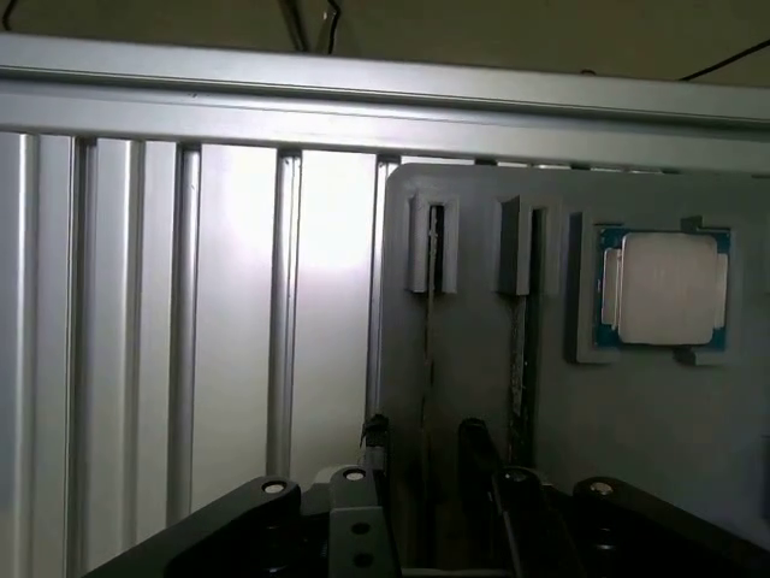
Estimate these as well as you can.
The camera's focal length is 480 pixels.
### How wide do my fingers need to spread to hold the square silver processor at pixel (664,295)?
48mm

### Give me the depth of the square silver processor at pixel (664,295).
175mm

